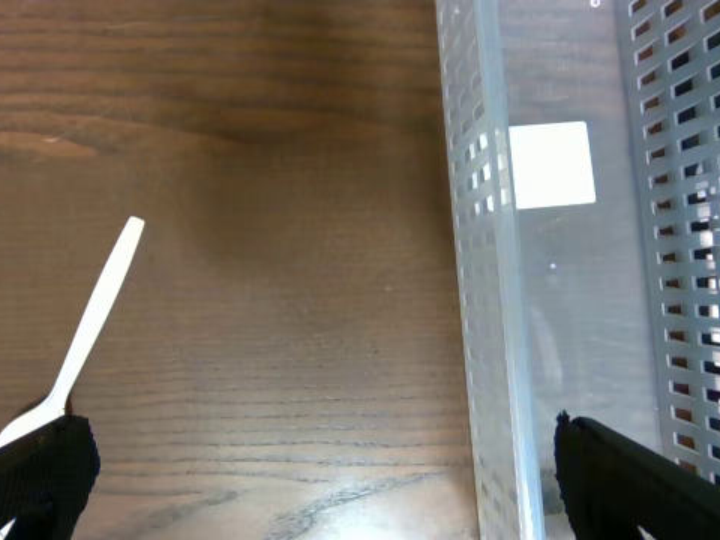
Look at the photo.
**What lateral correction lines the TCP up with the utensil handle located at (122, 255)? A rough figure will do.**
Left: 10 cm.

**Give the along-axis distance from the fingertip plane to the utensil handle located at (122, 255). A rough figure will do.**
About 16 cm.

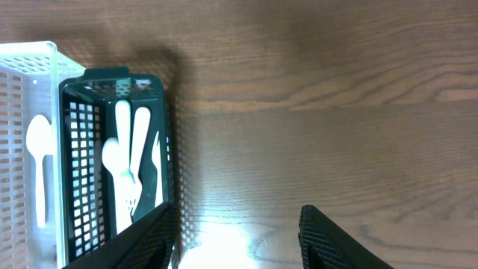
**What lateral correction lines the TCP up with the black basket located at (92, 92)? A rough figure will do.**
Left: 19 cm.

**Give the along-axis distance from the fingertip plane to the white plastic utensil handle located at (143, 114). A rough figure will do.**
About 26 cm.

